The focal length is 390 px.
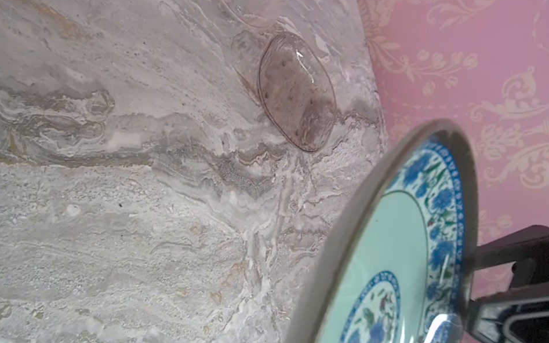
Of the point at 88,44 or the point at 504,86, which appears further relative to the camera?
the point at 504,86

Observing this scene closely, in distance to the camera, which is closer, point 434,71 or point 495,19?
point 495,19

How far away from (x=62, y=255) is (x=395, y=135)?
64.8 cm

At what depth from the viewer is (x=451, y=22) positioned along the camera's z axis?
2.334ft

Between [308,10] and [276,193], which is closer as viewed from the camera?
[276,193]

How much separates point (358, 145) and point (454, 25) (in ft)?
0.83

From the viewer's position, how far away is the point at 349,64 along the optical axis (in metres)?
0.69

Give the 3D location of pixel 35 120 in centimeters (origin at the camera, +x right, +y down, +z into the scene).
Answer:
(-20.0, -3.8, 33.0)

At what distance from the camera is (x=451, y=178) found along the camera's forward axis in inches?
5.59

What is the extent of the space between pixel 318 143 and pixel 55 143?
0.36 metres

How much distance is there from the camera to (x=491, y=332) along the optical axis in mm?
156

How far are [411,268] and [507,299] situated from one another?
0.04m

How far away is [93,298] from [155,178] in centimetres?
12.4

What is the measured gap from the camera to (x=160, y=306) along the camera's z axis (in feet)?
1.19

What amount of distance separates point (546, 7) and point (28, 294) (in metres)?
0.75

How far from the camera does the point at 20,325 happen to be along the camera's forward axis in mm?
283

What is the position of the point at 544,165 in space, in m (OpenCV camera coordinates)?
(0.429, -0.004, 0.644)

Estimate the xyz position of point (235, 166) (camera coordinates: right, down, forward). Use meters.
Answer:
(-0.047, -0.002, 0.471)

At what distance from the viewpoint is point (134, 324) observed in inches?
13.50

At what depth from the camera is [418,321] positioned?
16.6 centimetres

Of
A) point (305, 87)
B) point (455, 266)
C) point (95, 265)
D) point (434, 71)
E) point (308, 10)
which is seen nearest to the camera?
point (455, 266)

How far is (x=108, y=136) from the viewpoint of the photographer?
371mm

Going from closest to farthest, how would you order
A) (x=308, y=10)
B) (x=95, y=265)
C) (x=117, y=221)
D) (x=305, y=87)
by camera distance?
(x=95, y=265) → (x=117, y=221) → (x=305, y=87) → (x=308, y=10)
